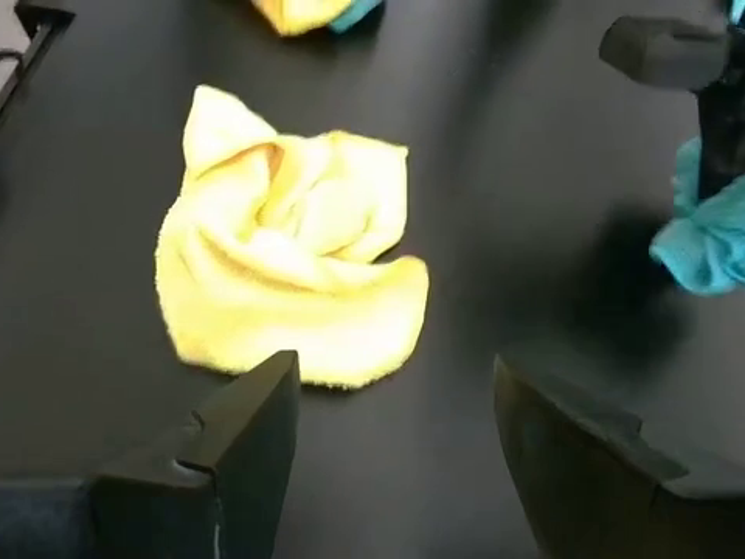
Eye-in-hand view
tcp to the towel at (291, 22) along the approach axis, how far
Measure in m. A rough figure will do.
0.30 m
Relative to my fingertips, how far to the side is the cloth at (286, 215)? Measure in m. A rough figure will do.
Left 0.05 m
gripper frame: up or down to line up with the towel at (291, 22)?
Up
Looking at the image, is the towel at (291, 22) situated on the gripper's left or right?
Left
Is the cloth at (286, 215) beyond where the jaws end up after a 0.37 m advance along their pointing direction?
No
